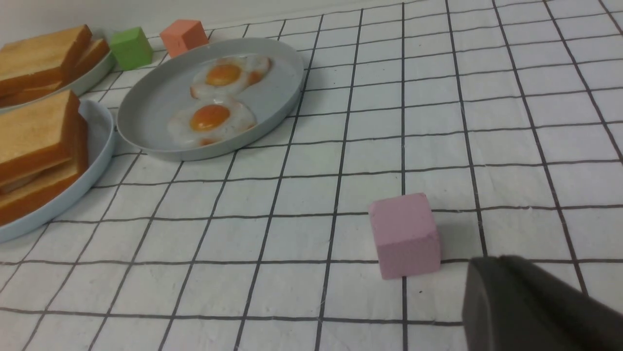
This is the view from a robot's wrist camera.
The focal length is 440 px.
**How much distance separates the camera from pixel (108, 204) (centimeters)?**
36.8

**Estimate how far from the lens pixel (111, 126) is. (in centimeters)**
42.7

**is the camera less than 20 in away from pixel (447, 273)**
Yes.

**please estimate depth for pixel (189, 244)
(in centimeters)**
31.8

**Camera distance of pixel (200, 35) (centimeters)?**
51.5

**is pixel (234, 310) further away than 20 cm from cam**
Yes.

